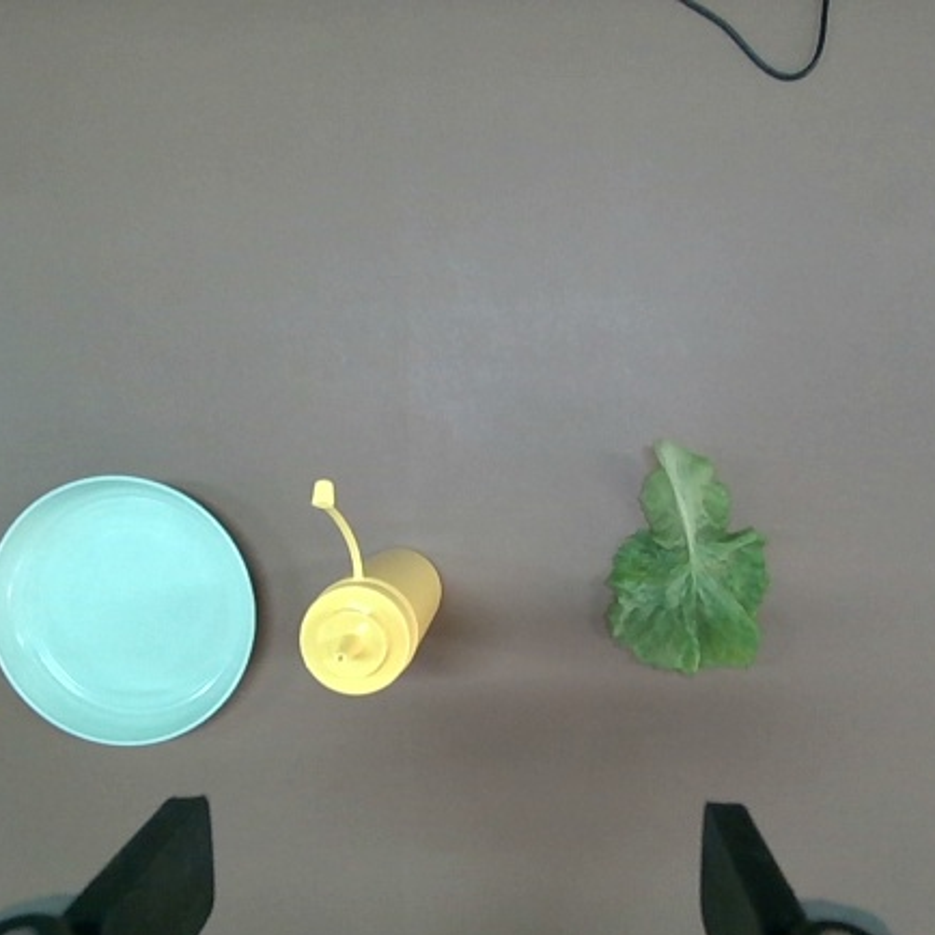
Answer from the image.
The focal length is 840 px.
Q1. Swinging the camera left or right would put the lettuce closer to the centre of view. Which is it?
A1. right

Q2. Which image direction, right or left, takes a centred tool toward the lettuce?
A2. right

